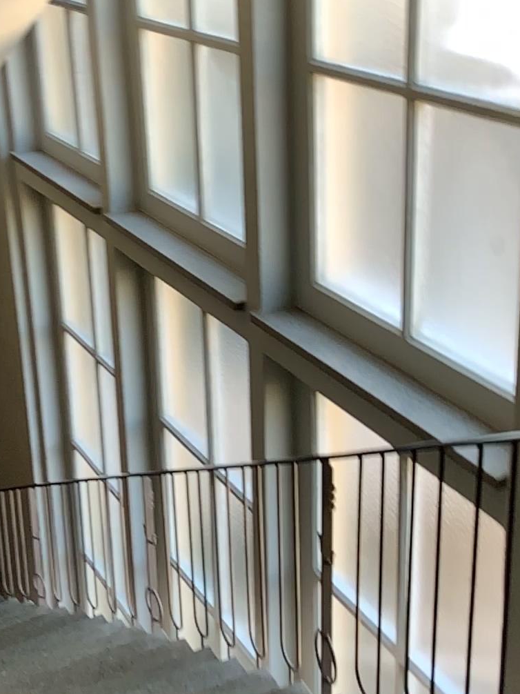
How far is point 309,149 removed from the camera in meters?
4.02

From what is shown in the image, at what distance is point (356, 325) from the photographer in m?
3.93

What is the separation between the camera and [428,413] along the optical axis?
351 cm

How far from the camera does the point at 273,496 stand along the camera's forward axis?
13.3 feet

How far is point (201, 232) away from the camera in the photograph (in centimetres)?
500

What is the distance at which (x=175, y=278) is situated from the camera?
4.97 metres

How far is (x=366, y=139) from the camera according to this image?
3.73 meters

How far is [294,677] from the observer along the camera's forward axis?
12.9ft

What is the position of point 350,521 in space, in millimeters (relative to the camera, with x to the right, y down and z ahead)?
(273, 521, 3307)

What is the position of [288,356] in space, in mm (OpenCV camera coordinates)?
(112, 35, 4218)

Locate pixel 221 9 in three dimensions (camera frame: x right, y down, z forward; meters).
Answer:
(-0.16, -1.42, 4.54)

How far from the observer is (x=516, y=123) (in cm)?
305
